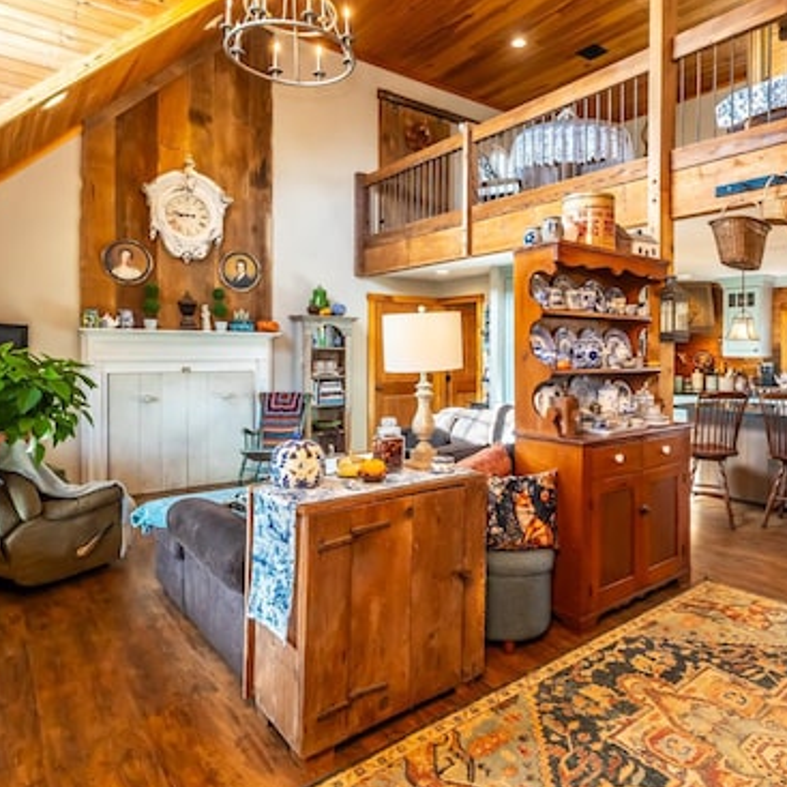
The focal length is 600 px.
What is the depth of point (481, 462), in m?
3.007
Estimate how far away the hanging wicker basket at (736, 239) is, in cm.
299.2
